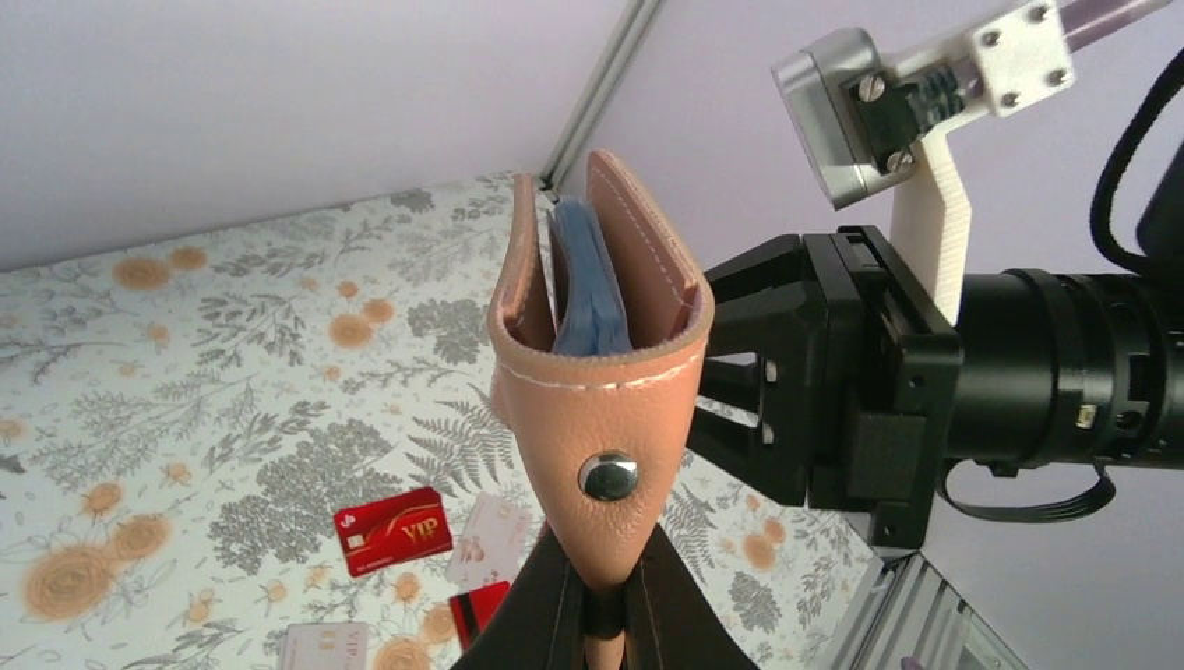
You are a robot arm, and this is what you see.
**Select the object that is smaller in real life: the metal stud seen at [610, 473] or the red card seen at [393, 531].**
The metal stud.

**When the pale VIP card seen at [338, 642] is moved to the red card seen at [393, 531], is the motion up or down in the image?**
Up.

**Tell me whether the red card seen at [393, 531] has to head closer to the camera or farther from the camera to reach the metal stud.**
Closer.

**Hey, how would you shift the metal stud seen at [610, 473] so it ends up where the pale VIP card seen at [338, 642] is? Use the camera's left/right, up/down and forward/back. (Unit: centimeters)**
Left 18.6 cm; down 20.7 cm; forward 36.3 cm.

**To get to the metal stud, must the red card seen at [393, 531] move right or left in the picture?**
Right.

